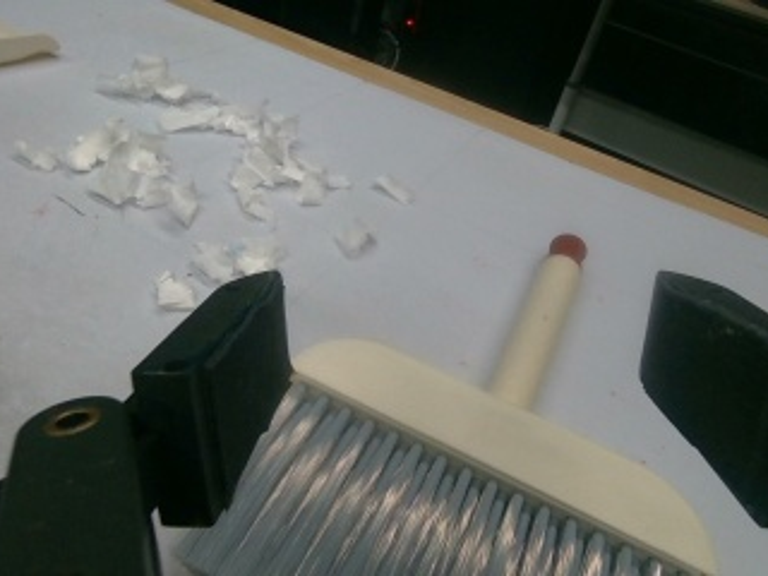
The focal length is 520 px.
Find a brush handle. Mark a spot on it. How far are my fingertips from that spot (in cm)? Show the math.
Where the fingertips would meet: at (465, 318), depth ≈ 11.2 cm
Brush handle: at (529, 351), depth ≈ 24.7 cm
Ahead = object depth - fingertip depth = 24.7 - 11.2 = 13.5 cm
Right of the fingertips ≈ 4.1 cm
Down from the fingertips ≈ 2.4 cm
Total distance = √(ahead² + right² + down²) = √(13.5² + 4.1² + 2.4²) = 14.3 cm
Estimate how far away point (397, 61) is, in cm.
193.5
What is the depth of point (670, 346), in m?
0.090
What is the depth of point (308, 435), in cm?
18.7
